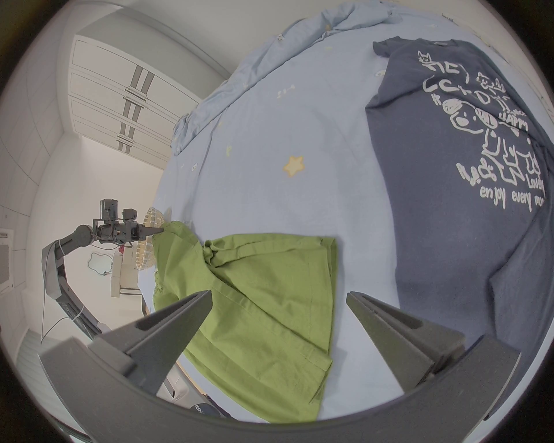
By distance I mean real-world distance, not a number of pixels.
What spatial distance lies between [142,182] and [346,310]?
315.5 cm

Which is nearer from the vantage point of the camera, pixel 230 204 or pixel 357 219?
pixel 357 219

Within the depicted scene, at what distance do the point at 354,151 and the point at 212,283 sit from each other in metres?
0.25

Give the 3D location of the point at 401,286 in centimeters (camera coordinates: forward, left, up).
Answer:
(9.3, -10.1, -5.2)

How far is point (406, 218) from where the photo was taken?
10.4cm

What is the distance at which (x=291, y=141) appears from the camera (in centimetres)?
22.1

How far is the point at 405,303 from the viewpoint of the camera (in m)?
0.09

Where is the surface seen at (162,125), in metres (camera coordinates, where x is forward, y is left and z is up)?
(1.111, 1.153, 0.972)

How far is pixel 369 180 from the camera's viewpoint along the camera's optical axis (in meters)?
0.14

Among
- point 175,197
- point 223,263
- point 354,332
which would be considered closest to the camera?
point 354,332

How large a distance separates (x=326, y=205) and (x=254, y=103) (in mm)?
392

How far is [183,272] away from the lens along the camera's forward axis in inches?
9.73

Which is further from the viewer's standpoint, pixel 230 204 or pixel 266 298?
pixel 230 204

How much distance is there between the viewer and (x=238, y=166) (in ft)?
0.96

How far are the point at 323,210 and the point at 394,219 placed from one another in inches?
2.83

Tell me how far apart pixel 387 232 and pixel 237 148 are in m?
0.33

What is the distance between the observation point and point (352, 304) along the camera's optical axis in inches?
3.15

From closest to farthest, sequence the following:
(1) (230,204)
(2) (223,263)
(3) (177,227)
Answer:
(2) (223,263) → (1) (230,204) → (3) (177,227)

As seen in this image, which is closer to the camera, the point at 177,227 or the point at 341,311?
the point at 341,311

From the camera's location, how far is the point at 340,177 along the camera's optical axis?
0.16 m

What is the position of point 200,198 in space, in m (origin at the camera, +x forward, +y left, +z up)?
(0.365, 0.200, 0.062)

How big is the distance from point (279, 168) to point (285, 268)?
14.5 centimetres

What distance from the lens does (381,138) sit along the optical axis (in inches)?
5.32
